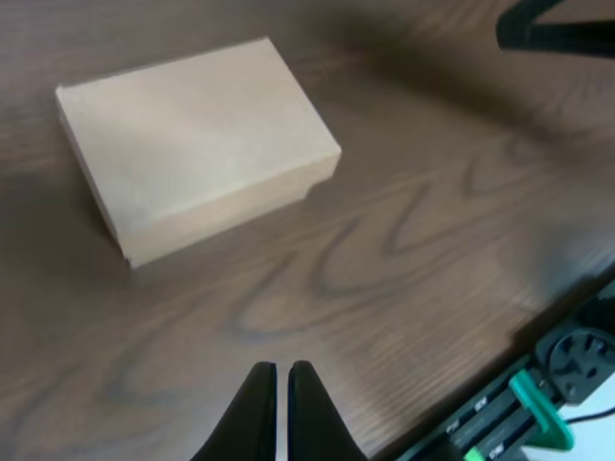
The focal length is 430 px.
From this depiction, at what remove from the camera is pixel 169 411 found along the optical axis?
35.7 centimetres

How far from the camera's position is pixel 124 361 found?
36.1 centimetres

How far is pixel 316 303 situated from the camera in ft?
1.406

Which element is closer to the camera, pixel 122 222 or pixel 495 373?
pixel 122 222

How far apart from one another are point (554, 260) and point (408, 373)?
24.7 cm

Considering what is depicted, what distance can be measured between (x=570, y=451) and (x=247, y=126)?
44.9 centimetres

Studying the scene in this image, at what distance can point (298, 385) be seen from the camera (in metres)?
0.083

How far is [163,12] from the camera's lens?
1.656 ft

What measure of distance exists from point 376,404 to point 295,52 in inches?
16.45

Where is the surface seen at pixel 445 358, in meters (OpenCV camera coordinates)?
(0.140, 0.131, 0.447)

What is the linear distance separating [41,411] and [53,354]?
0.045 m

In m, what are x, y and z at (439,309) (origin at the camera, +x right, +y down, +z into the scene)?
(0.140, 0.084, 0.465)

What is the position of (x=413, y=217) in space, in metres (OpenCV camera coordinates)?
(0.120, -0.015, 0.498)

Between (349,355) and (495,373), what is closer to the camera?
(349,355)

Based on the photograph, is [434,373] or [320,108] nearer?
[434,373]

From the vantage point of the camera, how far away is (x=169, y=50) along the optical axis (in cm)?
48.8

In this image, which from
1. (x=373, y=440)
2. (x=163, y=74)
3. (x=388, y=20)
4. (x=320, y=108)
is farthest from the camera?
(x=388, y=20)

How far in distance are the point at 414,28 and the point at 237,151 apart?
16.05 inches

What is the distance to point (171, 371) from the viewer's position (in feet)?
1.209

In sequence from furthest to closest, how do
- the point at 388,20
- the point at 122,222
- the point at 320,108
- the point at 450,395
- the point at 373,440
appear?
1. the point at 388,20
2. the point at 320,108
3. the point at 450,395
4. the point at 373,440
5. the point at 122,222

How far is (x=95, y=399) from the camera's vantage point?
0.344 meters

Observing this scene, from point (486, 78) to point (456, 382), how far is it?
42.0 cm

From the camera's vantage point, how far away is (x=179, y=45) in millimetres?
494
